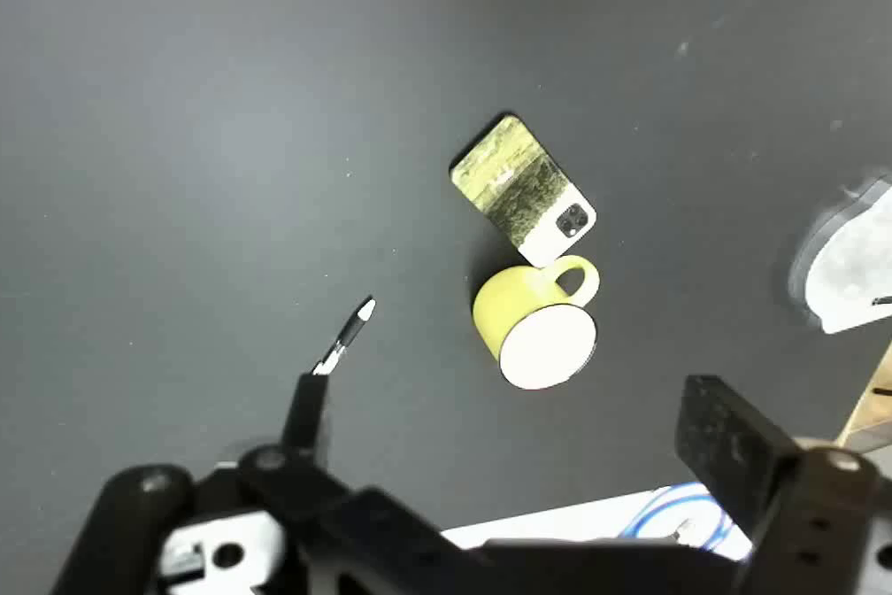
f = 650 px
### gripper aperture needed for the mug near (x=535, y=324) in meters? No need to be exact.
0.10

